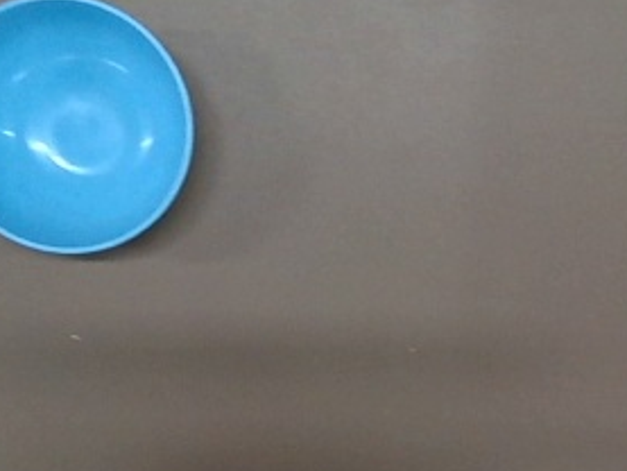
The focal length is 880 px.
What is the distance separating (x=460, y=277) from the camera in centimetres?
54.4

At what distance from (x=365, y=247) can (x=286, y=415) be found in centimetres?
11.7

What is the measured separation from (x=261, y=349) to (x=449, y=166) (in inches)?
6.37

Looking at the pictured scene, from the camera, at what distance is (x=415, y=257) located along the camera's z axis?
54.3 centimetres

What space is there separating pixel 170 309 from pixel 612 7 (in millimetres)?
324

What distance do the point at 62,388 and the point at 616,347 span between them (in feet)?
1.152

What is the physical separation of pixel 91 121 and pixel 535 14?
0.269 meters

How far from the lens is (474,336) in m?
0.547

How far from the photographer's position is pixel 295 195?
1.768 feet

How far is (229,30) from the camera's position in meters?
0.531

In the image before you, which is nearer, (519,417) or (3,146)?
(3,146)

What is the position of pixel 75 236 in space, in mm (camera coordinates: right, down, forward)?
(-132, 2, 505)

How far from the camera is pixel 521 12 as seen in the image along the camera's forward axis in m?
0.532

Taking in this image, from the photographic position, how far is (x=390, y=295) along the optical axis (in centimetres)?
54.4

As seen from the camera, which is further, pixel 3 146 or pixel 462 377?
pixel 462 377

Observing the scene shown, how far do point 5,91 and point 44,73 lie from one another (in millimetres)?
23

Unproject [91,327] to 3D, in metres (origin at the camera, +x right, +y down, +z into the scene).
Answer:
(-0.135, 0.057, 0.544)

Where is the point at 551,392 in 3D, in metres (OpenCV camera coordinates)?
(0.154, 0.101, 0.551)

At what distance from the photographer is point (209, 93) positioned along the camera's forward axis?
53.4 centimetres

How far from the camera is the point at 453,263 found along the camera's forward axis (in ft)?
1.783
